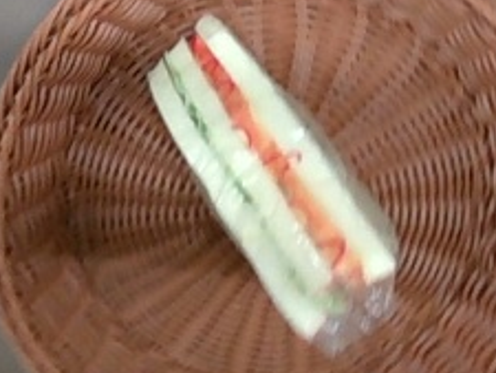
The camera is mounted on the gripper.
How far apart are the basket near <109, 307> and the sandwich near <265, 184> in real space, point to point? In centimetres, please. 14.9 centimetres
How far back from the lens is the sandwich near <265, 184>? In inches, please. 13.9 inches
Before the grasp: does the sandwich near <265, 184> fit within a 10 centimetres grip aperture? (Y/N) Y
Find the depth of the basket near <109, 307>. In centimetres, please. 45.9 centimetres
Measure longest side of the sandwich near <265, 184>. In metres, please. 0.156 metres
